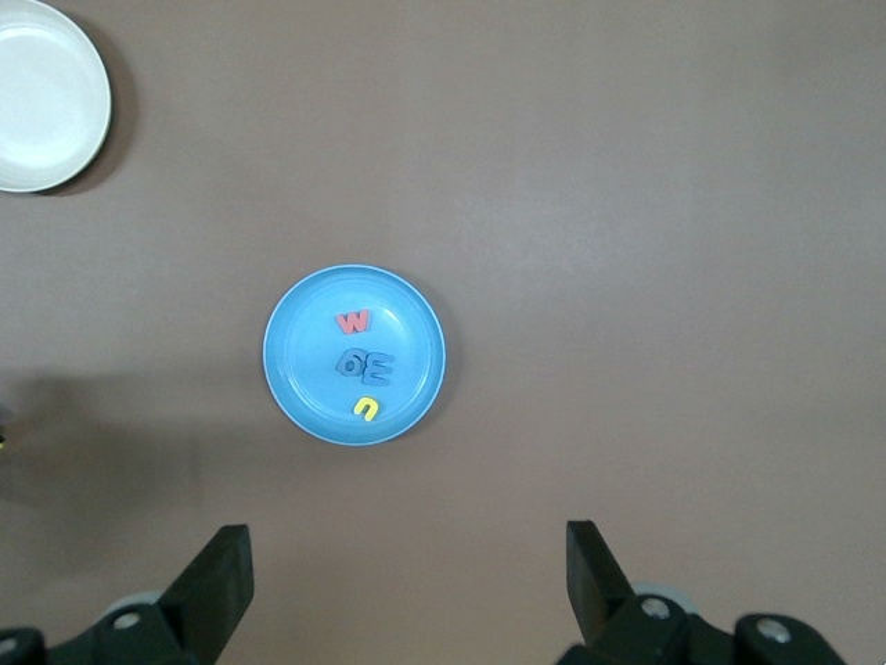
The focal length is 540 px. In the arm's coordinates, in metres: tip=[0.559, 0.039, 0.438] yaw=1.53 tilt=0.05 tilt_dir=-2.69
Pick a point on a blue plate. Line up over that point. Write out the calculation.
Blue plate: pixel (355, 347)
Where the gripper would land: (441, 360)
Offset right in the image ≈ -0.097 m
Offset up in the image ≈ 0.014 m
Image right, in the arm's axes = (cos(yaw), sin(yaw)) = (cos(1.53), sin(1.53)) = (0.041, 0.999)
Image up, in the arm's axes = (-sin(yaw), cos(yaw)) = (-0.999, 0.041)
Move = offset right × image right + offset up × image up = -0.097 × (0.041, 0.999) + 0.014 × (-0.999, 0.041) = (-0.018, -0.096) m
Target = tip + move = (0.559, 0.039) + (-0.018, -0.096) = (0.541, -0.057) m
Length of the move = √((-0.018)² + (-0.096)²) = 0.098 m
Lined up to begin with (within 0.02 m)? 0.098 ≥ 0.02, so no
